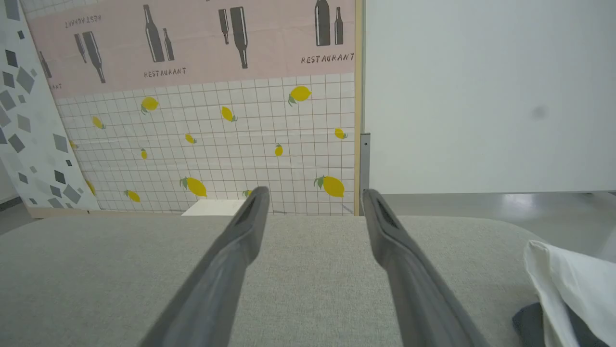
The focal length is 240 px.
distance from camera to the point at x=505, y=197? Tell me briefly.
It's 106.8 cm away.
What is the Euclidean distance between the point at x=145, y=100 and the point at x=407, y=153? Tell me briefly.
roughly 111.9 cm
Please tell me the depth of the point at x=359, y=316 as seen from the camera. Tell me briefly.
24.7 cm from the camera.
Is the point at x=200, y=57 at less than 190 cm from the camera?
yep
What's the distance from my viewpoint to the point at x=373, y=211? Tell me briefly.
Looks like 9.3 cm.
